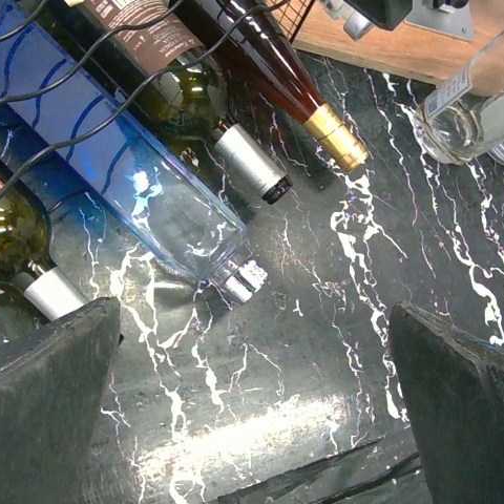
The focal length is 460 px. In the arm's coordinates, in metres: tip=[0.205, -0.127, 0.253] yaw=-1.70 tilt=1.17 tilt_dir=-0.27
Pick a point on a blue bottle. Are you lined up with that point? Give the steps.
Blue bottle: pixel (180, 219)
Where the gripper would land if lowered vertically: (160, 353)
Error right in the picture ~ -0.002 m
Error up in the picture ~ 0.087 m
Picture right, in the arm's axes = (cos(yaw), sin(yaw)) = (cos(-1.70), sin(-1.70)) = (-0.129, -0.992)
Picture up, in the arm's axes = (-sin(yaw), cos(yaw)) = (0.992, -0.129)
Move = error right * picture right + error up * picture up = -0.002 * (-0.129, -0.992) + 0.087 * (0.992, -0.129) = (0.087, -0.009) m
New position = tip + move = (0.205, -0.127) + (0.087, -0.009) = (0.292, -0.136) m
Length of the move = sqrt(0.087**2 + (-0.009)**2) = 0.087 m
Lined up (within 0.02 m)? 0.087 >= 0.02, so no
